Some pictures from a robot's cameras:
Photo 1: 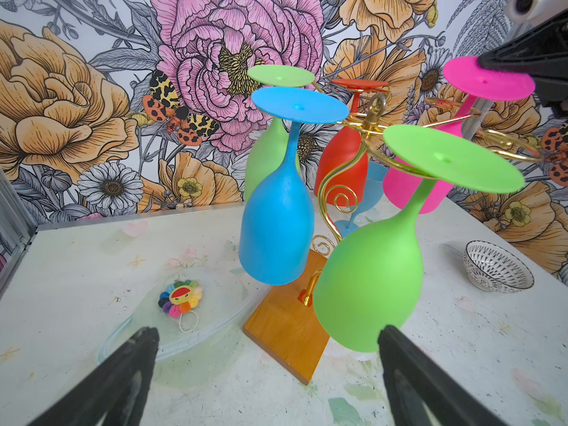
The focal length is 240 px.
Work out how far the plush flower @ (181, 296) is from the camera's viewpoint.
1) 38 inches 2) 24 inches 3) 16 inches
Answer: 3) 16 inches
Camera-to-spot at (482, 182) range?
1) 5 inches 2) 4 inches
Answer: 1) 5 inches
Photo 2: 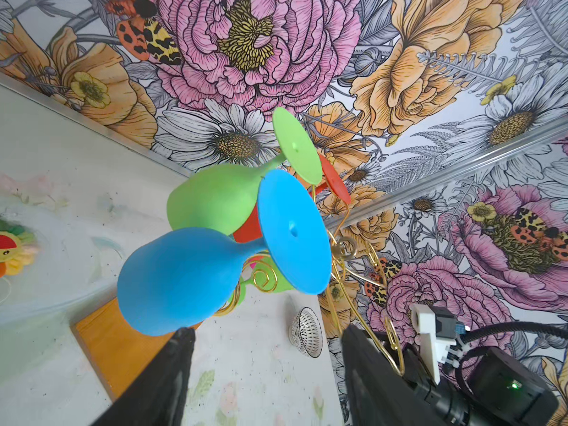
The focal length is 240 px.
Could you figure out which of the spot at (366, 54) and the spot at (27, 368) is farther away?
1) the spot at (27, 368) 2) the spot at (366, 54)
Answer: 2) the spot at (366, 54)
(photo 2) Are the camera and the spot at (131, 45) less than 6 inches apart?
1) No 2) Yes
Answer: 1) No
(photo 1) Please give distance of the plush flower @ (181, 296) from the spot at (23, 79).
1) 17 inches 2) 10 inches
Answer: 1) 17 inches
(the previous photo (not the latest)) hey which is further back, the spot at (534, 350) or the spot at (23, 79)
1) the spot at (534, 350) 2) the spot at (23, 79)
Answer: 1) the spot at (534, 350)
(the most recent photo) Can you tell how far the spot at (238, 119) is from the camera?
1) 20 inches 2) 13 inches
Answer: 1) 20 inches
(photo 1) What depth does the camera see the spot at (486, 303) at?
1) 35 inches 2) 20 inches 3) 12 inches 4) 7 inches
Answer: 2) 20 inches
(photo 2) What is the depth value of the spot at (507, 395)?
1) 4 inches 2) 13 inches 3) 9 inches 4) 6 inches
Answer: 2) 13 inches
